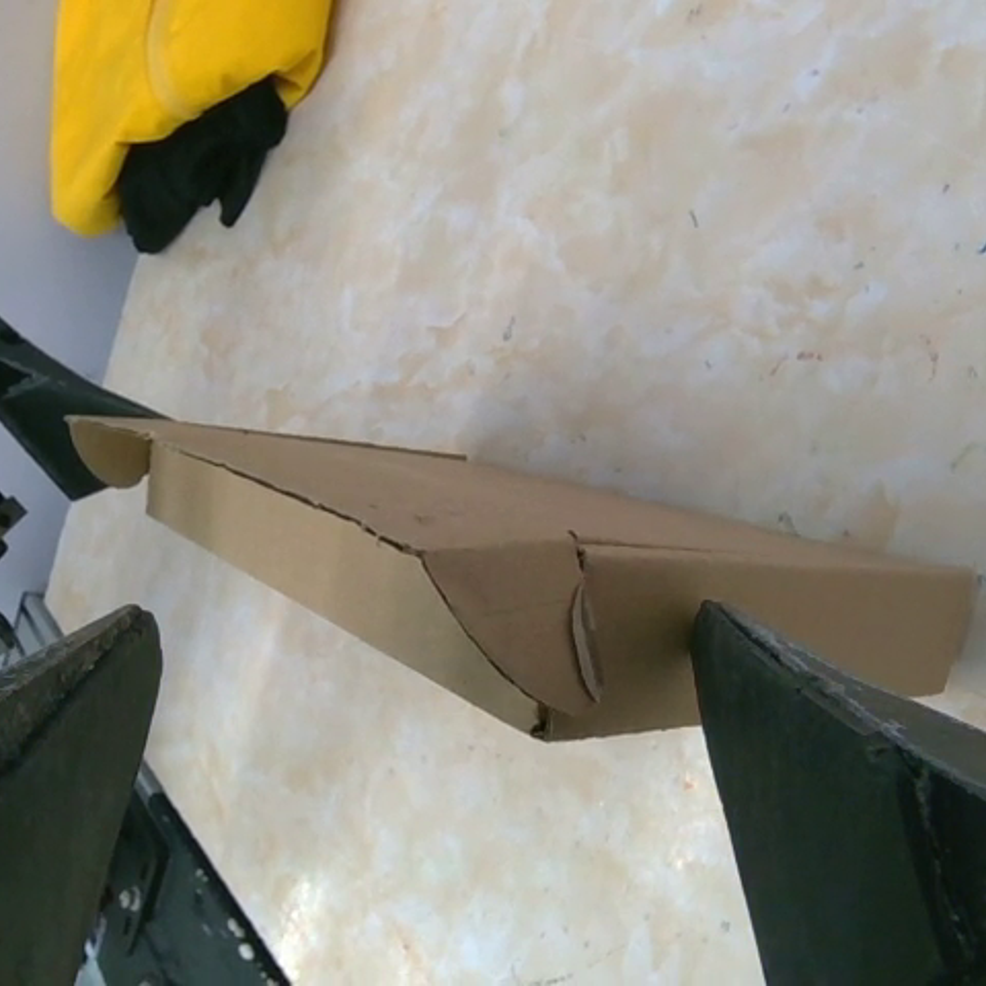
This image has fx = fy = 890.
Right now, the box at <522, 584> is 0.7 inches from the gripper tips.
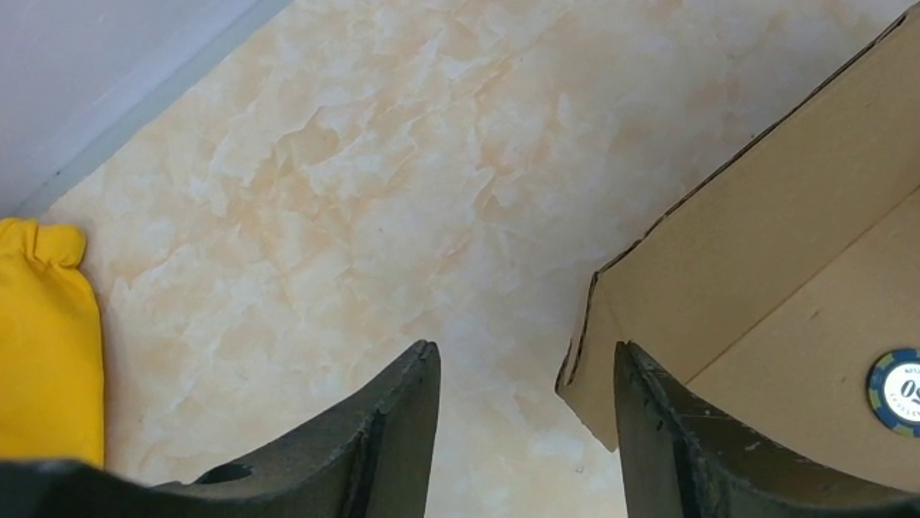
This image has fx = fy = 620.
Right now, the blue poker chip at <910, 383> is 8.7 inches from the gripper tips.
